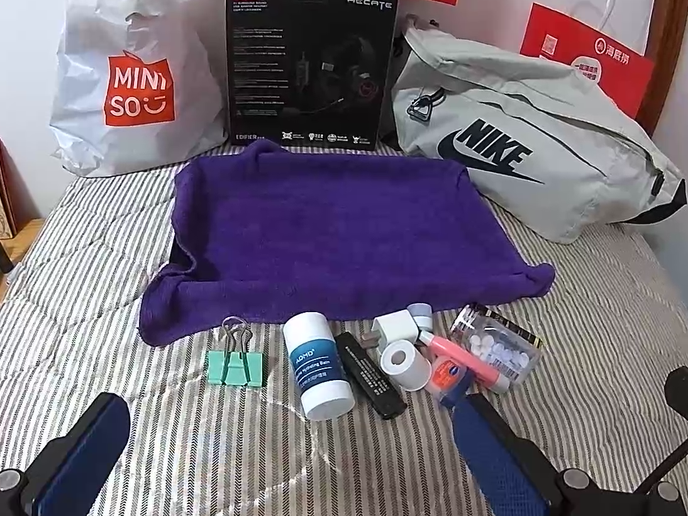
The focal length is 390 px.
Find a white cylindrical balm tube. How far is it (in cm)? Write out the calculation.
Location: (317, 365)
Endpoints: (293, 374), (339, 358)
Size in the image = sqrt((339 - 293)^2 + (374 - 358)^2) = 49 px
Real size ≈ 3.4 cm
Depth = focal length * real size / size in the image = 390 * 3.4 / 49 = 27.1 cm
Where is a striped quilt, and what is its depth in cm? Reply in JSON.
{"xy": [236, 510], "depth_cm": 22.0}
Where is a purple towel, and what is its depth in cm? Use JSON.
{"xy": [330, 233], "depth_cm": 39.6}
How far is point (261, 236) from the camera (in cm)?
38.9
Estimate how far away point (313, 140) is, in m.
0.52
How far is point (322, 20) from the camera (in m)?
0.39
